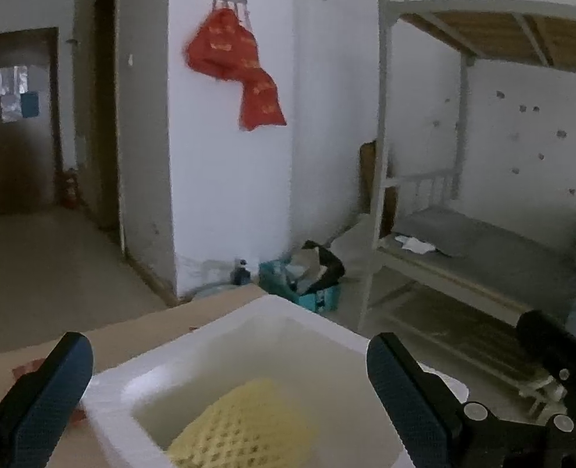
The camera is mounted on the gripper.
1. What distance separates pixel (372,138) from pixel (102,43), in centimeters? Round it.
about 199 cm
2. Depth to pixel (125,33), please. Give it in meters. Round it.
about 1.61 m
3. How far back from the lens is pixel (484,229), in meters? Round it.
about 1.81 m
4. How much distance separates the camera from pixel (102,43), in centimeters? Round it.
about 200 cm
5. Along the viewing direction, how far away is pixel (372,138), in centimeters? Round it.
about 234 cm
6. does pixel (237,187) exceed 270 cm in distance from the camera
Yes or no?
no
